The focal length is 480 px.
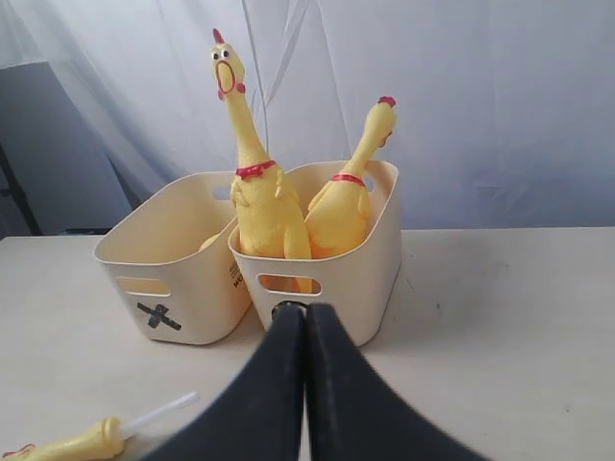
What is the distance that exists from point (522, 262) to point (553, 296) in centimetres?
7.3

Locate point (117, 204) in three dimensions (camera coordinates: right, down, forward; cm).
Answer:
(-53.8, -7.5, 136.4)

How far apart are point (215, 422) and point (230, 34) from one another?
0.843 meters

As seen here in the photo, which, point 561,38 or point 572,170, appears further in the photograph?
point 572,170

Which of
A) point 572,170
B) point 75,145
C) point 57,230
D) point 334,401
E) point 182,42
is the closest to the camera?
point 334,401

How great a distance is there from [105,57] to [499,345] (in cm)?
87.2

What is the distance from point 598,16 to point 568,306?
15.04 inches

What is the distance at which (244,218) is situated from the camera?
0.569 meters

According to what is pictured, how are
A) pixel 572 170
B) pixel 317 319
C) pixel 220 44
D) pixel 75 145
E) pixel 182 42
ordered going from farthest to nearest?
pixel 75 145, pixel 182 42, pixel 572 170, pixel 220 44, pixel 317 319

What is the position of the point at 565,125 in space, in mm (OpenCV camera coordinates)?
(384, -157, 721)

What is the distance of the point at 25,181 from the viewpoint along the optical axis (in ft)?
4.370

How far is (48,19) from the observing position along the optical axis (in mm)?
963

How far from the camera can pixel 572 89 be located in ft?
2.261

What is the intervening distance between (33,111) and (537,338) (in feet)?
3.951

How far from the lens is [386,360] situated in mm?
553

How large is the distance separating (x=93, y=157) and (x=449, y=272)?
993mm

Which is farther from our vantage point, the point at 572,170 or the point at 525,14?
the point at 572,170

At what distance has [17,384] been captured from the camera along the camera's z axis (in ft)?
2.153

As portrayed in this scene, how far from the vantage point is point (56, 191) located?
1377mm

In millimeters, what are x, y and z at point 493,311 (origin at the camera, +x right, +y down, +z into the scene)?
(220, 96, 581)

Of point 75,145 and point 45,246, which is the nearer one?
point 45,246

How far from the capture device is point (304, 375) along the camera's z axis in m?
0.098

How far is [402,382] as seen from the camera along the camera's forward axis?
52.3 cm
